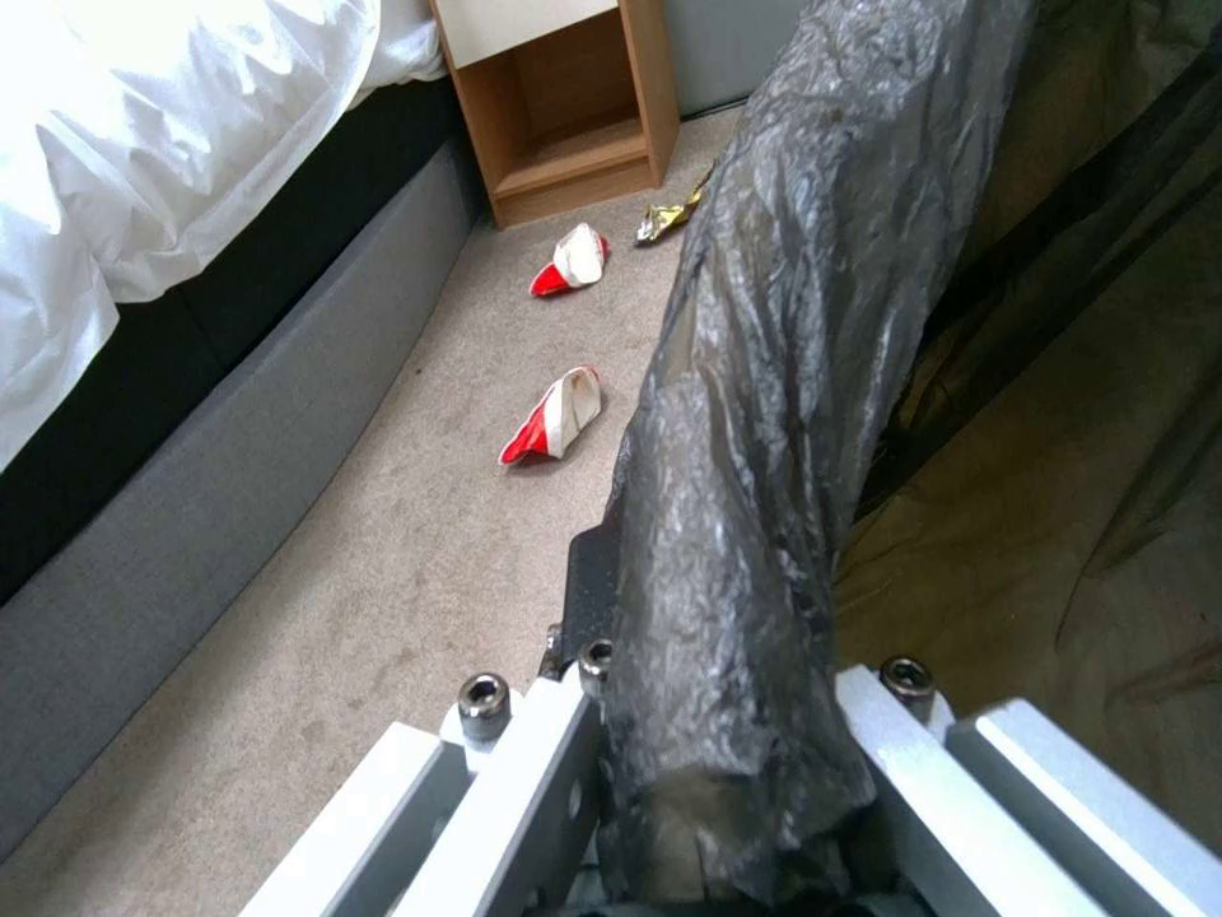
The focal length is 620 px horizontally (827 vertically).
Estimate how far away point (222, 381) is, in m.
0.73
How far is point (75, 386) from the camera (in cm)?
59.6
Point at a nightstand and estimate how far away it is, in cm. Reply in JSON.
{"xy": [561, 80], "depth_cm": 133.5}
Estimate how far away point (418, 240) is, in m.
1.04
